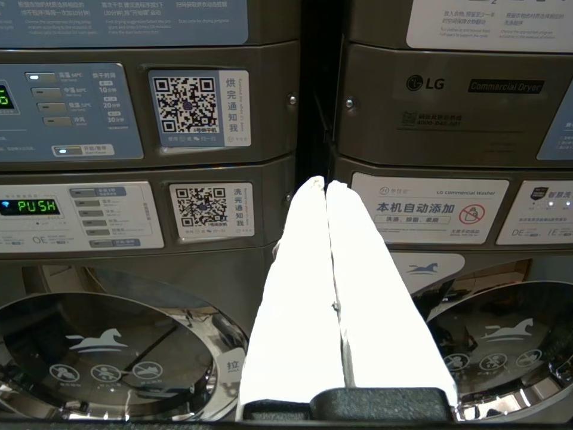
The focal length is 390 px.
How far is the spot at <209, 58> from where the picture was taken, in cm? 37.8 centimeters
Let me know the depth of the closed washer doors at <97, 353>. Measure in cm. 67.9 centimeters
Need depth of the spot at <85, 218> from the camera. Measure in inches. 18.7 inches
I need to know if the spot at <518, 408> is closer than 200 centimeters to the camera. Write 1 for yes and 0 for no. 1
